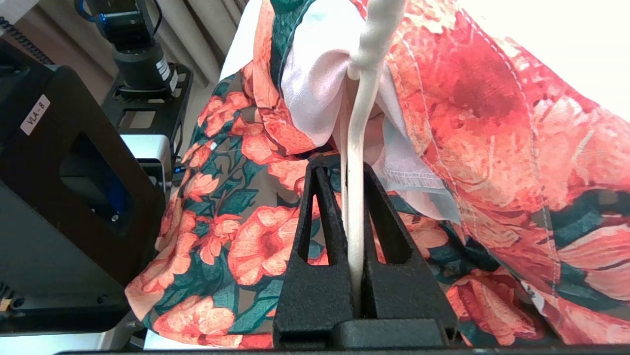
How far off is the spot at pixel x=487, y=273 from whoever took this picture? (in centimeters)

About 26 cm.

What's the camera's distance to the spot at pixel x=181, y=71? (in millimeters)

It's roughly 693 mm from the lens.

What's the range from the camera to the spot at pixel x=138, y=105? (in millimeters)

610 mm or so.

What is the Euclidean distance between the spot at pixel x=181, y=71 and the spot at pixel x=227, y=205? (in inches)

roughly 17 in

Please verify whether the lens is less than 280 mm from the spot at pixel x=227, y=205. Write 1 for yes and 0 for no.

0

